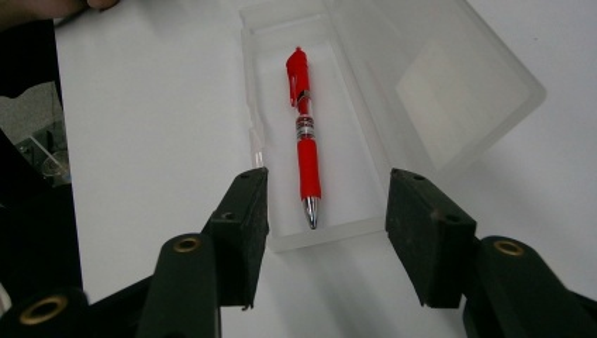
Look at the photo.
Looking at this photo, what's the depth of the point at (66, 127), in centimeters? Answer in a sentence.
The depth of the point at (66, 127) is 24.5cm.
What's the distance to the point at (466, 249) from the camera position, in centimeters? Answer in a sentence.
The point at (466, 249) is at a depth of 7.0cm.
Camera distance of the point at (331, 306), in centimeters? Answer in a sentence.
From where the picture was taken, the point at (331, 306) is about 14.4cm away.
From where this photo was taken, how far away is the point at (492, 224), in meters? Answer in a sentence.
The camera is separated from the point at (492, 224) by 0.151m.
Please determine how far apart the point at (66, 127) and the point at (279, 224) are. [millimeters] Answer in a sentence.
The point at (66, 127) and the point at (279, 224) sit about 202mm from each other.
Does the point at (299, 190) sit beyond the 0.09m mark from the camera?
Yep
